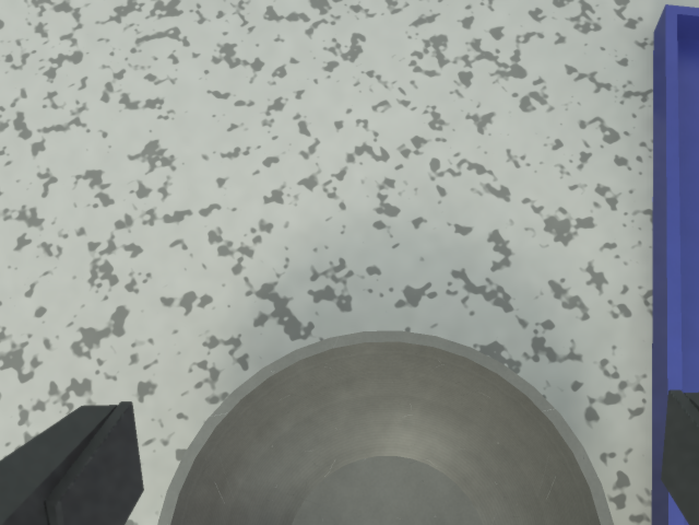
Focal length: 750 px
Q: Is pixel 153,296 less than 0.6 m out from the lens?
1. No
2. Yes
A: 2.
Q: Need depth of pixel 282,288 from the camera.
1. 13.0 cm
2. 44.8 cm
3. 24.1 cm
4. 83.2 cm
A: 3.
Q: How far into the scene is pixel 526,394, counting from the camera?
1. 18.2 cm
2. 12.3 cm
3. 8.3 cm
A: 1.
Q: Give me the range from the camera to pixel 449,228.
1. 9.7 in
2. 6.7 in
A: 1.
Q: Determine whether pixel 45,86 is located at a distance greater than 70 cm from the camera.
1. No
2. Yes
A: 1.
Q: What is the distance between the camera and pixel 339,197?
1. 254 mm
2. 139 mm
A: 1.
